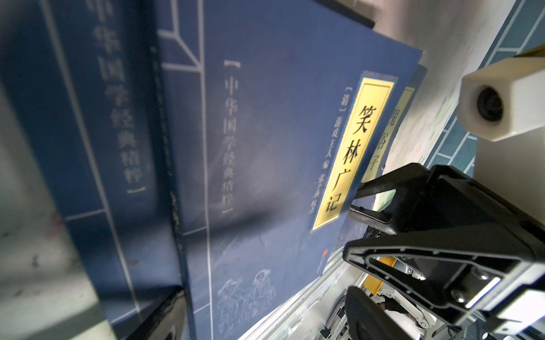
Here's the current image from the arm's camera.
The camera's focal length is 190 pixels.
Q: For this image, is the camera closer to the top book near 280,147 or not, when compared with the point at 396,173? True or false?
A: True
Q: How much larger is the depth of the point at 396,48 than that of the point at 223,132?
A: 3.2 cm
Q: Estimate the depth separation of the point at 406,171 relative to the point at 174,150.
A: 9.6 cm
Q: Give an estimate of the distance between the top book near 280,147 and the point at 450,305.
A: 12.6 cm
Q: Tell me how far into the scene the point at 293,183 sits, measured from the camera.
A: 9.6 cm
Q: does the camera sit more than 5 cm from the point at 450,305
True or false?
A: True
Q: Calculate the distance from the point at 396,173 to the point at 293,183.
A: 10.7 cm
